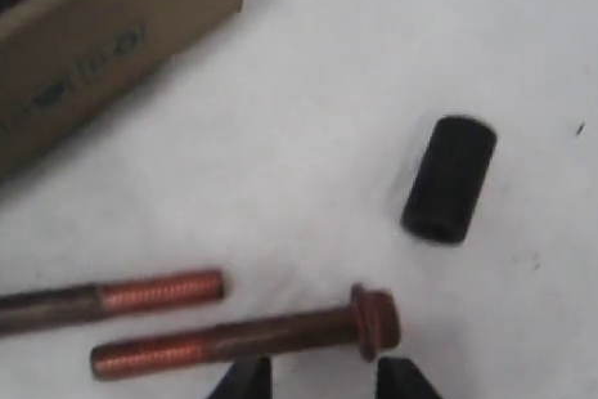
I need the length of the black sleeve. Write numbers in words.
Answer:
four centimetres
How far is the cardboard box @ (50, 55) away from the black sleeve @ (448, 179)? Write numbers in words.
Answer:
ten centimetres
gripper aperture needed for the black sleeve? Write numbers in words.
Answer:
two centimetres
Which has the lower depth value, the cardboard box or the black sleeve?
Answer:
the cardboard box
